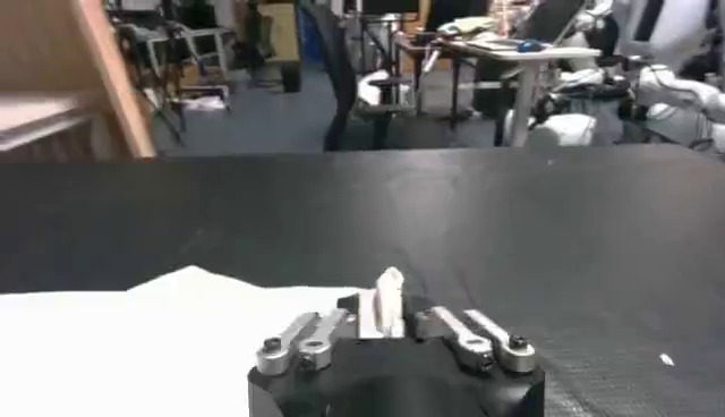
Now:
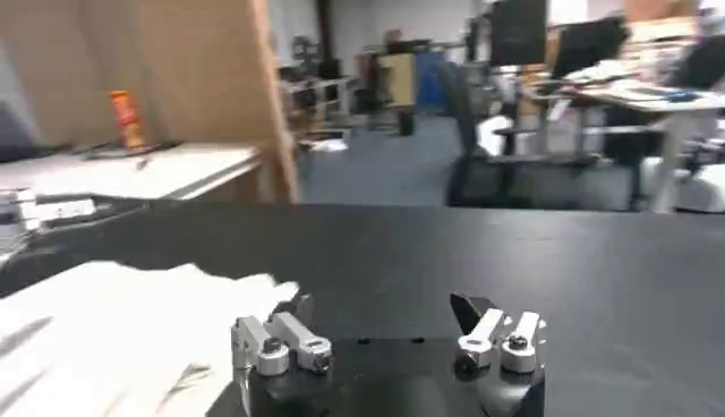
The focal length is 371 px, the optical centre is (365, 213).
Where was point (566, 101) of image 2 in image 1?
[438, 52]
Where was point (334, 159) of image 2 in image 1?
[213, 118]
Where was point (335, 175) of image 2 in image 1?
[214, 136]
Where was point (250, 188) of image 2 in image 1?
[82, 146]
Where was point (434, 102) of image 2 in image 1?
[316, 56]
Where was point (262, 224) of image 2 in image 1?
[46, 187]
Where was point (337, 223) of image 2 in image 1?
[151, 179]
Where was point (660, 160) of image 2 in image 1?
[516, 109]
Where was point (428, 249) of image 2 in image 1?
[255, 200]
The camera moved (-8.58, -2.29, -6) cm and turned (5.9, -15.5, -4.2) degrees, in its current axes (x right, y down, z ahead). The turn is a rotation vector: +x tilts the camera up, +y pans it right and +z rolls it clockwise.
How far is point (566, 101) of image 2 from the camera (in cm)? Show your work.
Same point in image 1: (438, 52)
Lens distortion: small
Without the rotation = (438, 52) rotated by (-5.9, 15.5, 4.2) degrees = (557, 92)
Shift in x = 557 - 566 = -9 px, too small to triangulate
Depth ≈ 184.9 cm
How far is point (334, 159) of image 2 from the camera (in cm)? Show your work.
Same point in image 1: (213, 118)
Lens distortion: small
Without the rotation = (213, 118) rotated by (-5.9, 15.5, 4.2) degrees = (328, 156)
Shift in x = 328 - 334 = -6 px, too small to triangulate
Depth ≈ 448.9 cm
